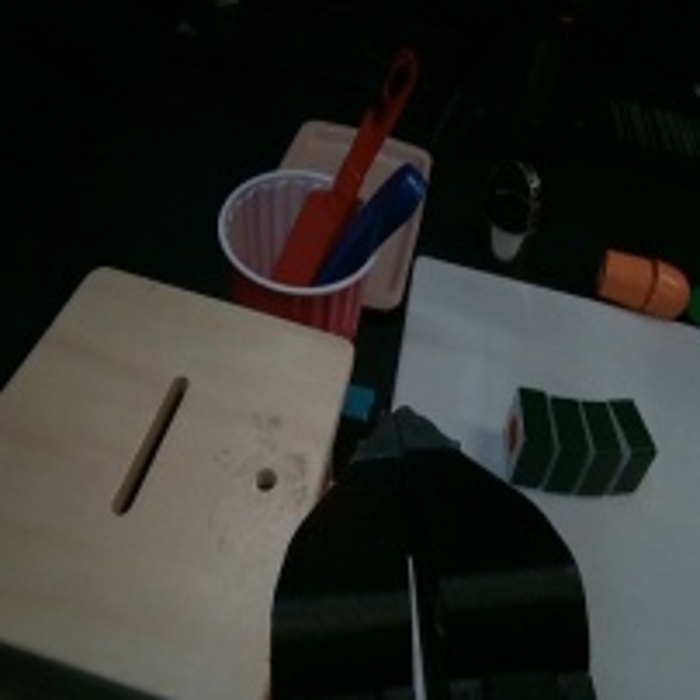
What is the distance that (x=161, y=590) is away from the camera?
0.619 ft

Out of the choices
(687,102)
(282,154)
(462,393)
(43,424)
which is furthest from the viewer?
(687,102)

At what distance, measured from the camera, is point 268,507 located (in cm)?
20.8

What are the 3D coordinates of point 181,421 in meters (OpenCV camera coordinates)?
(-0.071, 0.023, 0.231)

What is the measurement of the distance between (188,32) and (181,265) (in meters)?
0.45

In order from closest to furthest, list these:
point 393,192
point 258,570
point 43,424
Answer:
point 258,570, point 43,424, point 393,192

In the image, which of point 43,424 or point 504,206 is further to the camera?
point 504,206

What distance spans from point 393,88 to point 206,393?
167mm

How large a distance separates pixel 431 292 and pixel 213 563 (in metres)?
0.32

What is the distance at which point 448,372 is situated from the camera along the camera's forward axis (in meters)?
0.42

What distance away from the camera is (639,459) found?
1.063ft

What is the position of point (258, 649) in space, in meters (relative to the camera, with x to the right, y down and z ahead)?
(-0.030, 0.074, 0.177)

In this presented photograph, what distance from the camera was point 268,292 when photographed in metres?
0.29

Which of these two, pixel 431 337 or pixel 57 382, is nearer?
pixel 57 382

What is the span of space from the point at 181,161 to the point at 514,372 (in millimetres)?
398

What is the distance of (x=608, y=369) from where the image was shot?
0.43 metres

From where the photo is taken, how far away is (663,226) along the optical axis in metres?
0.57

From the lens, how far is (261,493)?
21.1 centimetres

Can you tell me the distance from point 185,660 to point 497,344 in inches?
12.86

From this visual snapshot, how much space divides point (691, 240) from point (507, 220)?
0.792ft

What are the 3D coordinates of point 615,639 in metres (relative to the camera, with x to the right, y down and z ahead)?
(0.154, 0.126, 0.298)

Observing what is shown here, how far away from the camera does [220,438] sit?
22.6 centimetres
